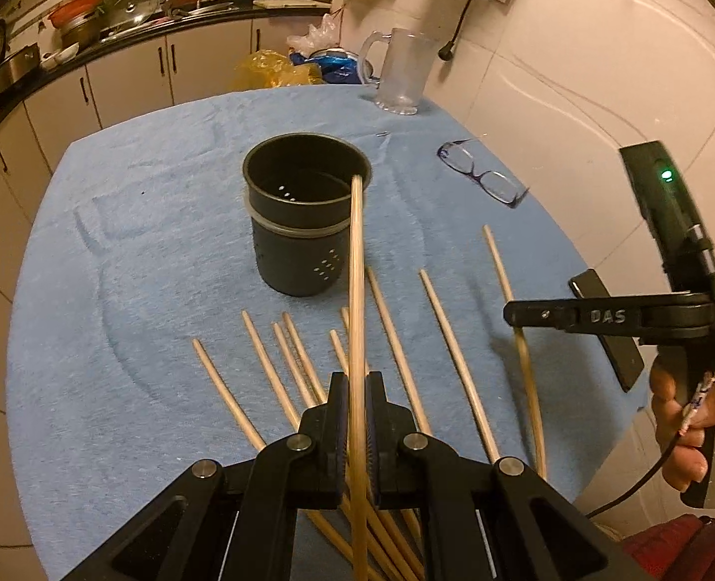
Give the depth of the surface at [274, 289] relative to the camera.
0.24 m
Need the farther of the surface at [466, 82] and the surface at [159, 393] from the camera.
the surface at [466, 82]
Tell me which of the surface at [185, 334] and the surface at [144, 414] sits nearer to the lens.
the surface at [144, 414]
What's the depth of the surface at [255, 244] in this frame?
0.21 m
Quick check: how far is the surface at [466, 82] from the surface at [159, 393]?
0.79 m
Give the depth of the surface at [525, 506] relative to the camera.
0.05 m
